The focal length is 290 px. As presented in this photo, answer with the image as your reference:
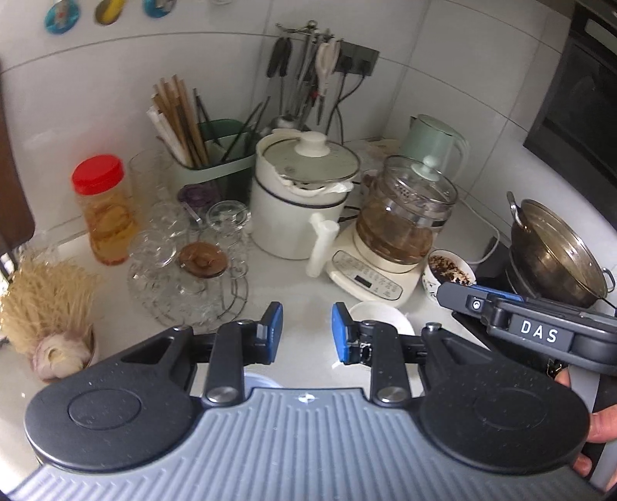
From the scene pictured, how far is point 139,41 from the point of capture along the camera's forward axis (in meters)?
0.311

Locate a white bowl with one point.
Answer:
(380, 313)

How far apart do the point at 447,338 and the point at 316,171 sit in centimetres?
37.4

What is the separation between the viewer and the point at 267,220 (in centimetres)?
48.9

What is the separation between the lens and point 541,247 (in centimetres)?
46.7

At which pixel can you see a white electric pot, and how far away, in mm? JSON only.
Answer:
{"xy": [305, 200], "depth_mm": 443}

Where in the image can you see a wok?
(555,247)

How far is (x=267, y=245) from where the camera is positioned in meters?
0.523

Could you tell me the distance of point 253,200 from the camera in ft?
1.628

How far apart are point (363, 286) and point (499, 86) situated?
776 mm

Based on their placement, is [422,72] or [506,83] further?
[422,72]

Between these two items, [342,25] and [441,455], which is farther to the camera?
[342,25]

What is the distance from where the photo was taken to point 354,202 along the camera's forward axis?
2.390ft

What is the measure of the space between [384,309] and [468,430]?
1.390 ft

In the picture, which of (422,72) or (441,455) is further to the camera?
(422,72)

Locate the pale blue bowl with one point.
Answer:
(257, 382)

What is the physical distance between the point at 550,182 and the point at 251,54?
90.5cm

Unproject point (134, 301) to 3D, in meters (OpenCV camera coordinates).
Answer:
(-0.268, 0.088, 0.392)

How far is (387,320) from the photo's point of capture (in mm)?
453

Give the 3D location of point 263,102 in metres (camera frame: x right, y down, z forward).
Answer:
(-0.091, -0.286, 0.539)

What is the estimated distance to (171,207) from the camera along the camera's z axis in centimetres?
37.4
